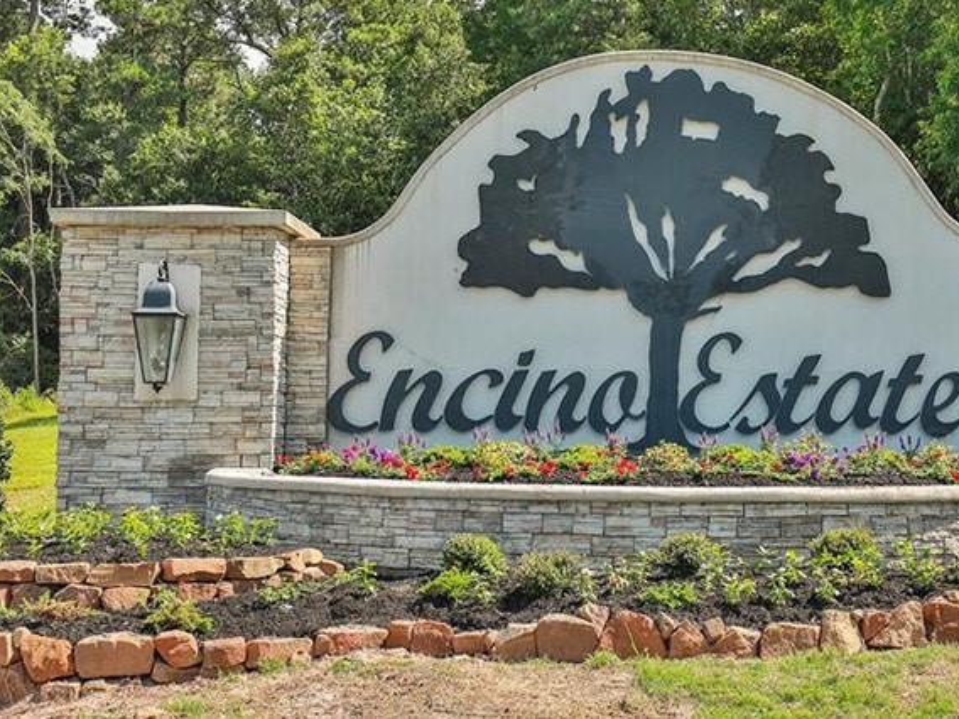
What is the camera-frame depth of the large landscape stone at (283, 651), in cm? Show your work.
Opposite edges: (246, 655), (312, 648)
Physical size across the view: about 33.2 cm
Size in pixels = sqrt((312 - 246)^2 + (655 - 648)^2) = 66 px
Focal length: about 1200 px
Distance = focal length * physical size / size in pixels = 1200 * 33.2 / 66 = 603.6 cm
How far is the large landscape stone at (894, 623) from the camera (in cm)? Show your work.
Opposite edges: (862, 626), (925, 626)
Physical size across the view: about 32.6 cm
Size in pixels = 925 - 862 = 63 px
Distance = focal length * physical size / size in pixels = 1200 * 32.6 / 63 = 621.0 cm
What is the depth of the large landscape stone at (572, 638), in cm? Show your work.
Opposite edges: (535, 638), (600, 638)
Physical size across the view: about 32.9 cm
Size in pixels = 600 - 535 = 65 px
Distance = focal length * physical size / size in pixels = 1200 * 32.9 / 65 = 607.4 cm
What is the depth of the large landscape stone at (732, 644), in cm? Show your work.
Opposite edges: (711, 644), (757, 644)
Physical size across the view: about 23.0 cm
Size in pixels = 757 - 711 = 46 px
Distance = focal length * physical size / size in pixels = 1200 * 23.0 / 46 = 600.0 cm
